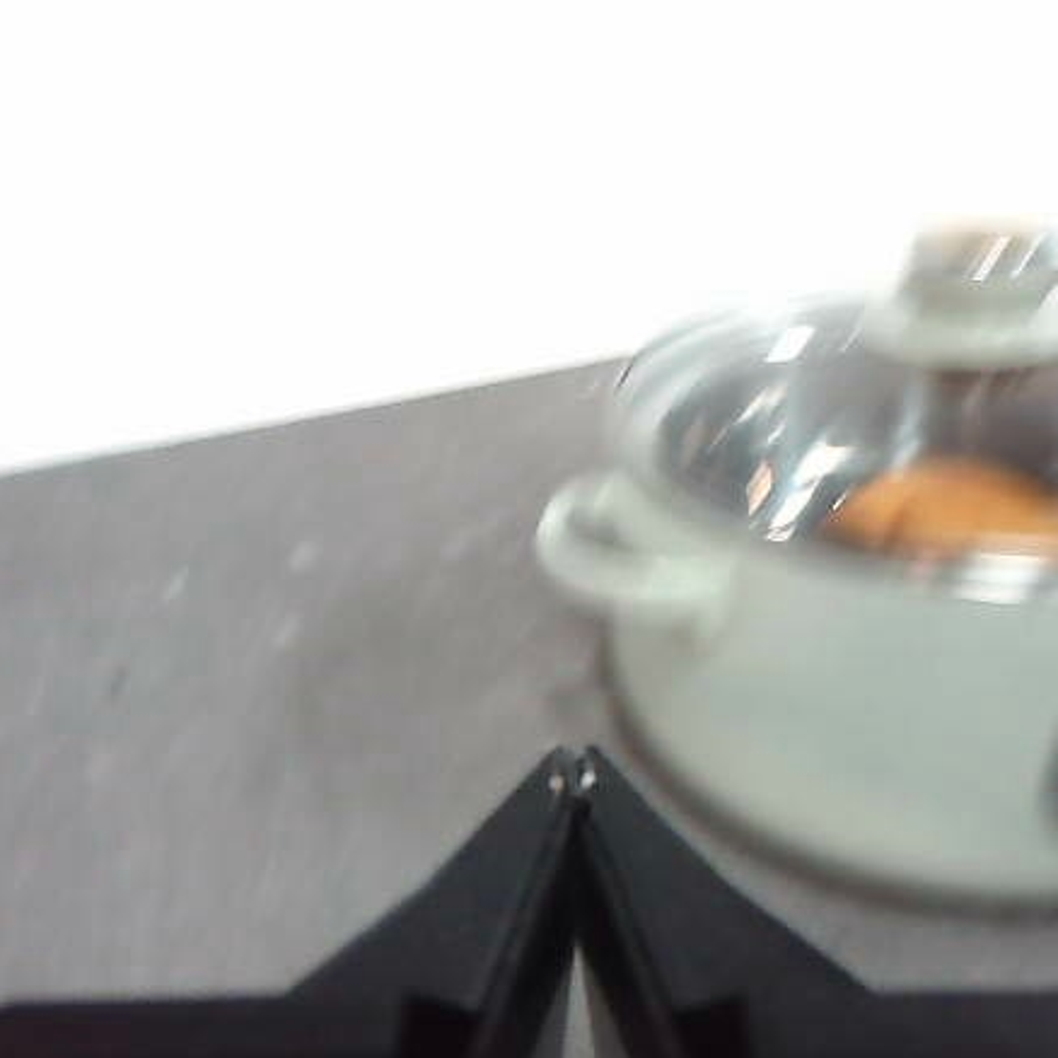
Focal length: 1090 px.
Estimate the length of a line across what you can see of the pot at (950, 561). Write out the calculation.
True size ≈ 20.0 cm
Edges: (932, 233), (932, 890)
Size in pixels = 890 − 233 = 657 px
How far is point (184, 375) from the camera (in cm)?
71.7
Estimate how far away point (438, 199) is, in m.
0.728
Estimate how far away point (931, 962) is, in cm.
33.5
